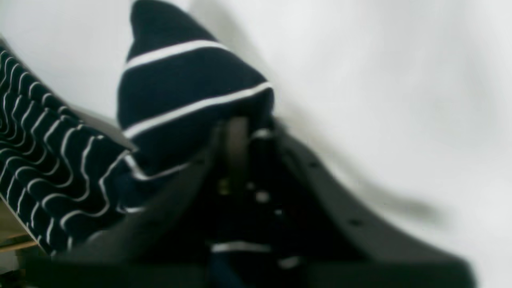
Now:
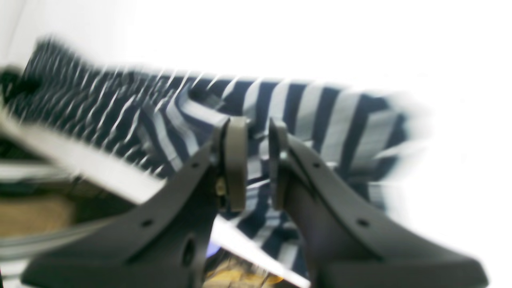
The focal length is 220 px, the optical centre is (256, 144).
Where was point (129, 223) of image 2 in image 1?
on the gripper
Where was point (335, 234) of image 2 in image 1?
on the gripper
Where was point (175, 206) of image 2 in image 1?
on the gripper
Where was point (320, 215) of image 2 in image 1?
on the gripper
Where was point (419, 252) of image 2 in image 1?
on the gripper
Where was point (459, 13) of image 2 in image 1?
out of view
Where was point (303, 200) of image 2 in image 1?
on the gripper
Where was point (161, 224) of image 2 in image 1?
on the gripper
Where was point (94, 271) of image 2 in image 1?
on the gripper
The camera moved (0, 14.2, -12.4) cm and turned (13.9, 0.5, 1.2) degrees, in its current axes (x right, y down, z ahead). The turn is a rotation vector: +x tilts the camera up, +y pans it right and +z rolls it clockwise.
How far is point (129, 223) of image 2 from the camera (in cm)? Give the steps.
Same point in image 1: it moves with the camera, so can't triangulate
Estimated depth: about 5.5 cm
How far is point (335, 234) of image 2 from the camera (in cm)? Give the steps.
Same point in image 1: it moves with the camera, so can't triangulate
Estimated depth: about 5.9 cm
